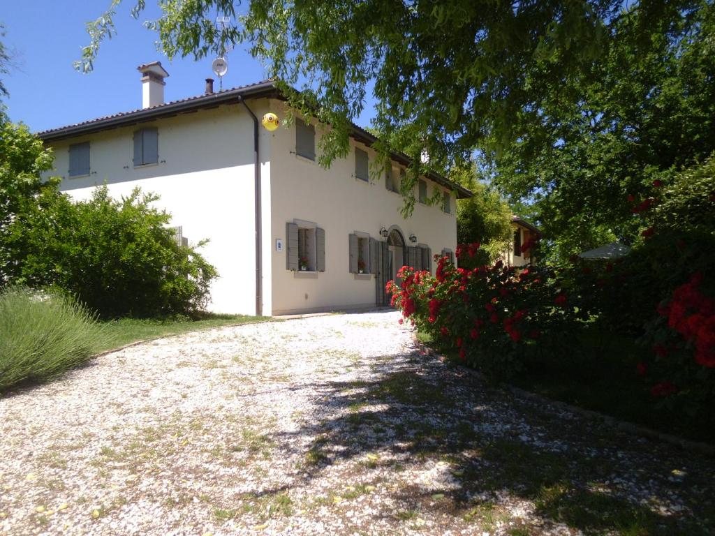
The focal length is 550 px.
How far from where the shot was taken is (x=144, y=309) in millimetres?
11164

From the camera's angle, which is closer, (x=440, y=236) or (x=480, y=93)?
(x=480, y=93)

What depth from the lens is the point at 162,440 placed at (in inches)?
158

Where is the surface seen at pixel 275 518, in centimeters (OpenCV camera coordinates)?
(-42, 128, 279)

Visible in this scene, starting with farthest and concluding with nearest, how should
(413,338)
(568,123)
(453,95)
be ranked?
(568,123) > (413,338) > (453,95)

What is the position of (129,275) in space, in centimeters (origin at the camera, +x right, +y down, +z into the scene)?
(-441, 14, 1056)

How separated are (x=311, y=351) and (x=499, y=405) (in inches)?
132

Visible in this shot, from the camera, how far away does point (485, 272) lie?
5.45 meters

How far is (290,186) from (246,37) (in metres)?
6.97

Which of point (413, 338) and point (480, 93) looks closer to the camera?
point (480, 93)

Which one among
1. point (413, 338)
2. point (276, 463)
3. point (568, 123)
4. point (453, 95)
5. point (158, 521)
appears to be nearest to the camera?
point (158, 521)

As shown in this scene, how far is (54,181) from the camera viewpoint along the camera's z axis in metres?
12.1

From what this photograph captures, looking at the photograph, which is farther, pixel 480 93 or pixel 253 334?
pixel 253 334

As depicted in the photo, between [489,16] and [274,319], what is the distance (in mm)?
7783

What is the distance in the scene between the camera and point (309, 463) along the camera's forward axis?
3490 millimetres

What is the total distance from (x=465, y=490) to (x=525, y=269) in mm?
2932

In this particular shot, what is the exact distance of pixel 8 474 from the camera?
11.5 feet

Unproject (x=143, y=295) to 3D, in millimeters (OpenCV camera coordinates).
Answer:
(-4311, 556, 10992)

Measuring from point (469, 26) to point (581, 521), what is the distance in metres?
4.45

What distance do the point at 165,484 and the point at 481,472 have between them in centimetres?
189

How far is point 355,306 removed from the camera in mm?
15789

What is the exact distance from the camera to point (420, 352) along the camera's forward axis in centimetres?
731

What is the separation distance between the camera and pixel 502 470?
3.26 m
